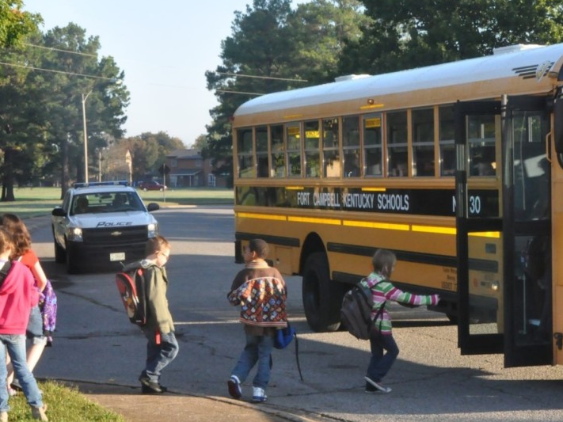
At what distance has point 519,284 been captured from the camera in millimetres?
16622

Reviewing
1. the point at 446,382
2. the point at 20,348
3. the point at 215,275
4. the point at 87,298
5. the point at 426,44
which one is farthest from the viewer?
the point at 426,44

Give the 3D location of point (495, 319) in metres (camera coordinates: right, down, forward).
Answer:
(1.75, 0.89, 17.26)

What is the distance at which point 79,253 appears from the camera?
39.7 m

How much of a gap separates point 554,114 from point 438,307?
17.1ft

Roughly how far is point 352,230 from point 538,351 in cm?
679

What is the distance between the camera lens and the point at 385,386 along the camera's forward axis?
17.9 meters

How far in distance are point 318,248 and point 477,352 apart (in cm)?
802

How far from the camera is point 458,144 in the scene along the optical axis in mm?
16923

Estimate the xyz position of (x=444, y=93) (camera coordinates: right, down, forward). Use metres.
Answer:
(1.52, -1.10, 19.77)

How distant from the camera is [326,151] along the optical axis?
947 inches

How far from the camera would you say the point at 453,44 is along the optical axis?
257 ft

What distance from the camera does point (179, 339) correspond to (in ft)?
78.5

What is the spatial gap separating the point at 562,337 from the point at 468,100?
290 cm

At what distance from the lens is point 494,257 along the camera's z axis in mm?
17237

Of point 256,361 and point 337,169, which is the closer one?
point 256,361

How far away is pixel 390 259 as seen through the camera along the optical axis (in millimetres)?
16869

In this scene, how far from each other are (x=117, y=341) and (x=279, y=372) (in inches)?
182

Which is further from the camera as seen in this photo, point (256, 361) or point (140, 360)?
point (140, 360)

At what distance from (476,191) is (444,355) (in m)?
2.95

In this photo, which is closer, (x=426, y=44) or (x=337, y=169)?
(x=337, y=169)

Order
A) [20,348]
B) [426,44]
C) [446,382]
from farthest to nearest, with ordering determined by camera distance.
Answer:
[426,44] → [446,382] → [20,348]

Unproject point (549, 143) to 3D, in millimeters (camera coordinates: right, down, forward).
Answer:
(2061, -517, 16226)
